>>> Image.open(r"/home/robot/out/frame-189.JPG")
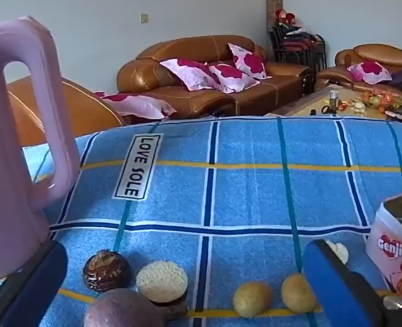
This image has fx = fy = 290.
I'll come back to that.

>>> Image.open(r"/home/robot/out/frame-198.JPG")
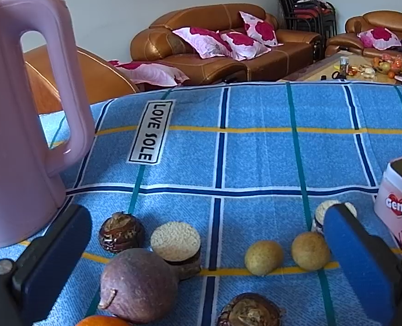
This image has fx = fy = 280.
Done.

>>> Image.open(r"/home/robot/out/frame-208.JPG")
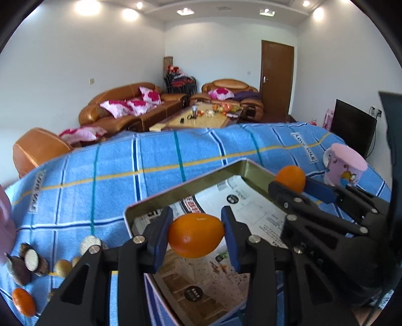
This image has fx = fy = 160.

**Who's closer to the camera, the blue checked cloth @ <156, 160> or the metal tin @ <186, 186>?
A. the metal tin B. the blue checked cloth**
A

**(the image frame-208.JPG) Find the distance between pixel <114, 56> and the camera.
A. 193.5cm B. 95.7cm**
A

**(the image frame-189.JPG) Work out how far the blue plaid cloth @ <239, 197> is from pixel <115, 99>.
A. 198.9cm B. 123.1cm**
B

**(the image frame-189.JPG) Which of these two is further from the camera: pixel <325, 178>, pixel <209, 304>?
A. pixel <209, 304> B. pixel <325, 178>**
B

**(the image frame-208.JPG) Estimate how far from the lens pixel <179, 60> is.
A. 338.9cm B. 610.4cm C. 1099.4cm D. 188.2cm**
A

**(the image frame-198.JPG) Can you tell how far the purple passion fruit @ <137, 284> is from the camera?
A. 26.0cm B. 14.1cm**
B

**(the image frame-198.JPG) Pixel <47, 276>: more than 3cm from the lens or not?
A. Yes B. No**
A

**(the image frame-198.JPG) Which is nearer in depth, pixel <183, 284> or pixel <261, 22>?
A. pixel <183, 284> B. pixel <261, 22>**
A

